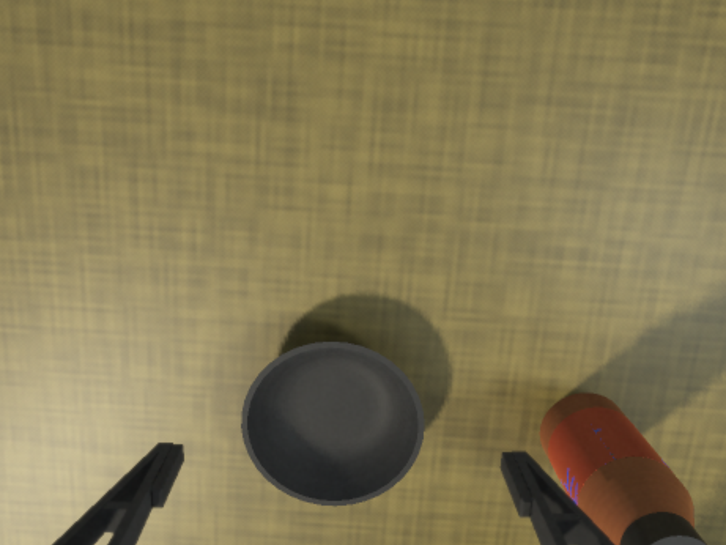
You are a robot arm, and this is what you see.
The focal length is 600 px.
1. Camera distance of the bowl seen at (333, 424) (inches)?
~12.5 in.
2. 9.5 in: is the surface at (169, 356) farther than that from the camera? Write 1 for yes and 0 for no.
1
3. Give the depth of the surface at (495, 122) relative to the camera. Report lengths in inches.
~11.0 in.
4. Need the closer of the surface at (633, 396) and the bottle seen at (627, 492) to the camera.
The bottle seen at (627, 492).
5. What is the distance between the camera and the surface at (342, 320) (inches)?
~12.0 in.
